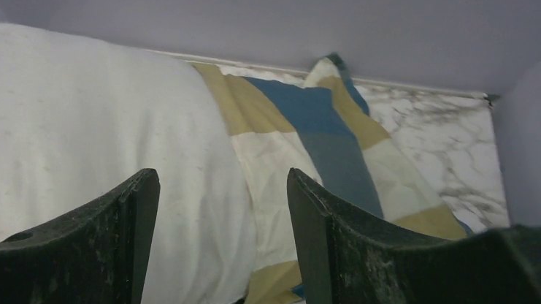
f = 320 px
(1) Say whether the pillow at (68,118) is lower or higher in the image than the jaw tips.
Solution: higher
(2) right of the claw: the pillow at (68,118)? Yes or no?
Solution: no
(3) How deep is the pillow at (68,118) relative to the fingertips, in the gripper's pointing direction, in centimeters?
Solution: 6.9
